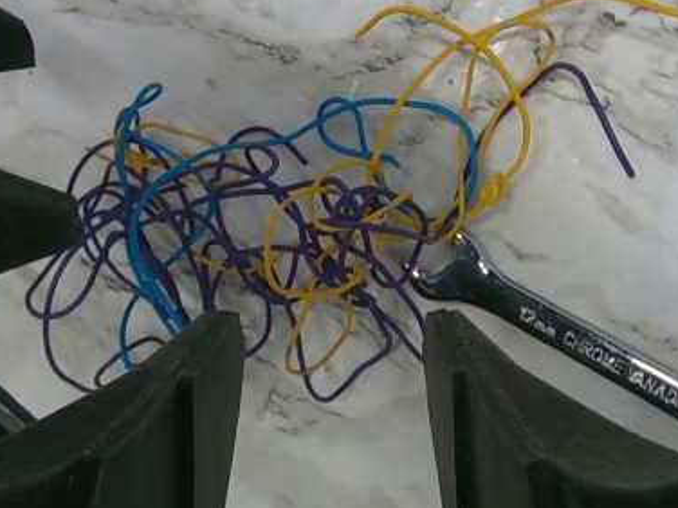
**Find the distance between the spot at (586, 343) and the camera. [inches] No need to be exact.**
Its depth is about 8 inches.

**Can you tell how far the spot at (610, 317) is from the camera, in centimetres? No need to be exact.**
The spot at (610, 317) sits about 20 centimetres away.

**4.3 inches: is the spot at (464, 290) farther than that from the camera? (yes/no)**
yes

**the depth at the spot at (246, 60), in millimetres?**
I'd estimate 238 millimetres.

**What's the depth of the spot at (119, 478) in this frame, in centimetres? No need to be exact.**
Depth: 8 centimetres.

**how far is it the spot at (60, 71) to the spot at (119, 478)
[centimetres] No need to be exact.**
Straight line: 22 centimetres.

